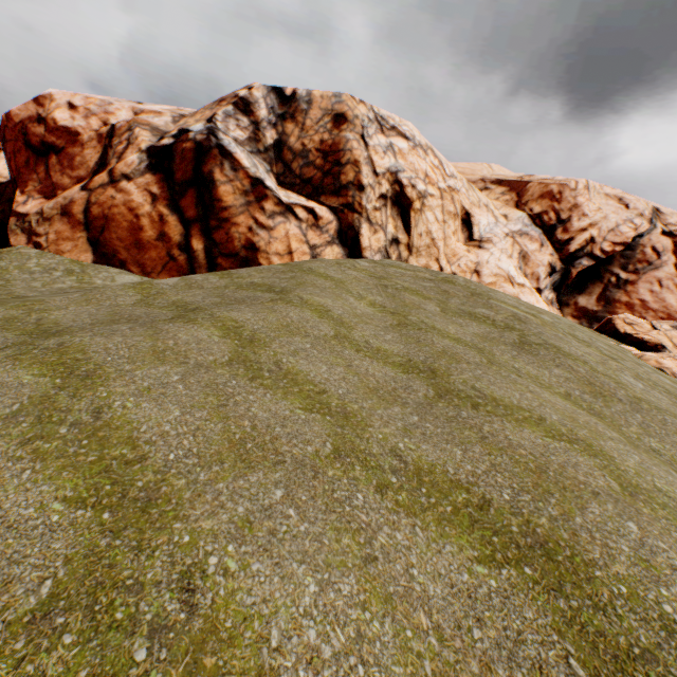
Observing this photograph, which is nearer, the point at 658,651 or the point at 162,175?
the point at 658,651

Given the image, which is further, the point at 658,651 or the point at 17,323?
the point at 17,323

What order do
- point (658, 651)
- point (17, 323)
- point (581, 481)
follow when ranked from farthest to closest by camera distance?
point (17, 323)
point (581, 481)
point (658, 651)

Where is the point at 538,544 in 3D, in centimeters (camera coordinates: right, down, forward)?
(222, 228, 375)

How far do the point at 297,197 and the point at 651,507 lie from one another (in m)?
20.6

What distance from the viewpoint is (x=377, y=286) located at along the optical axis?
49.2ft

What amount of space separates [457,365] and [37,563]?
789 centimetres

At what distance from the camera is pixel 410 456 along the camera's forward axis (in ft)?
16.3

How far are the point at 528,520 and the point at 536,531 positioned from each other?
0.46 feet

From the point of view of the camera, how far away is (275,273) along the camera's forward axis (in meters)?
14.6

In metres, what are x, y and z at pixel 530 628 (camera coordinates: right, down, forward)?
(1.72, 2.61, 3.04)

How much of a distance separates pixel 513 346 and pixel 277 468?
9.53 metres

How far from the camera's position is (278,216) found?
1936 cm

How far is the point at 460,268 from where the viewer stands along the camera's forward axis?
2658 centimetres

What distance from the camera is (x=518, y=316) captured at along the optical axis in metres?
13.8

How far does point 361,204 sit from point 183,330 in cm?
1593

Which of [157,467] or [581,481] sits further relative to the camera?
[581,481]

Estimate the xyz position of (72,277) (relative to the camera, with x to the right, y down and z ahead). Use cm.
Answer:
(-1415, -323, 1800)

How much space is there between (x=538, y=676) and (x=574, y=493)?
7.79 ft

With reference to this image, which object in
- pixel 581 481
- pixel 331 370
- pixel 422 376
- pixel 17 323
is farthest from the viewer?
pixel 17 323

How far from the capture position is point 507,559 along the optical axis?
3605mm

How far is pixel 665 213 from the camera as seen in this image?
34000 millimetres

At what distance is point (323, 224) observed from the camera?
65.5 ft
